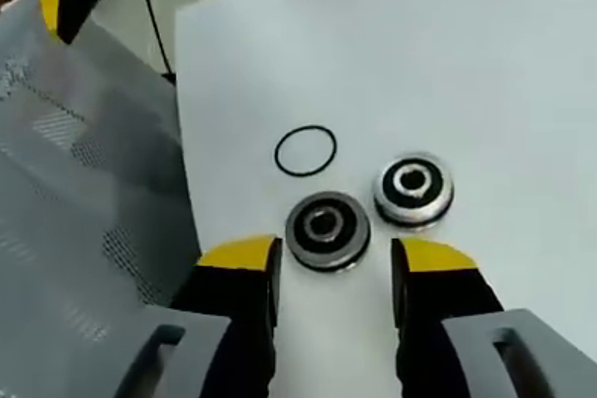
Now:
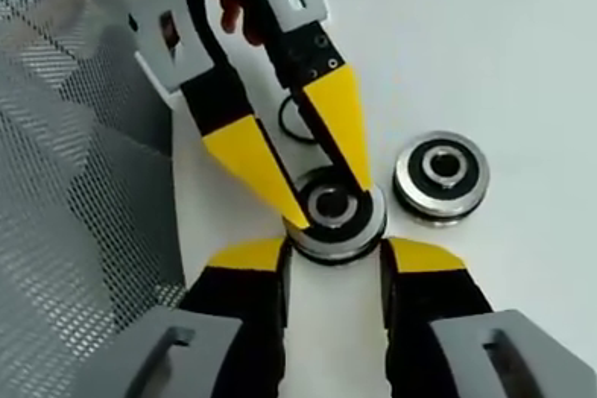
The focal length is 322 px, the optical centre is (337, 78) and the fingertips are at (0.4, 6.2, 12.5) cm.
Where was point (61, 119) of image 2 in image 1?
[85, 180]
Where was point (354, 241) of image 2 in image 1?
[344, 250]
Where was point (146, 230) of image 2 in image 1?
[174, 266]
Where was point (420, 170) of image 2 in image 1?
[391, 187]
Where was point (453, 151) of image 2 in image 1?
[419, 167]
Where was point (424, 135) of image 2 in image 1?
[395, 157]
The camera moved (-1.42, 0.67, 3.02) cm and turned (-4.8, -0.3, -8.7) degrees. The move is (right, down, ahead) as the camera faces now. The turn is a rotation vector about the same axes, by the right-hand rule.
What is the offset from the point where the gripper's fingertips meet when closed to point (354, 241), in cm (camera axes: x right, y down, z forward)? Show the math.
Same point in image 1: (344, 250)
Lens distortion: too large to triangulate
Depth by eye ≈ 11.0 cm
Right of the camera ≈ 0.6 cm
Down from the camera ≈ 6.1 cm
From the fingertips = (right, down, depth) − fingertips = (0.6, 6.1, 11.0) − (0.4, 6.2, 12.5) = (0.2, -0.1, -1.5) cm
If I closed now, would that point be between the fingertips? yes
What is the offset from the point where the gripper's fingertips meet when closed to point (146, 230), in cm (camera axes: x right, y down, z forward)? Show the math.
Same point in image 1: (174, 266)
Lens distortion: too large to triangulate
Depth by eye ≈ 13.5 cm
Right of the camera ≈ -10.1 cm
Down from the camera ≈ 8.0 cm
From the fingertips = (right, down, depth) − fingertips = (-10.1, 8.0, 13.5) − (0.4, 6.2, 12.5) = (-10.5, 1.8, 1.0) cm
If I closed now, would that point be between the fingertips? no
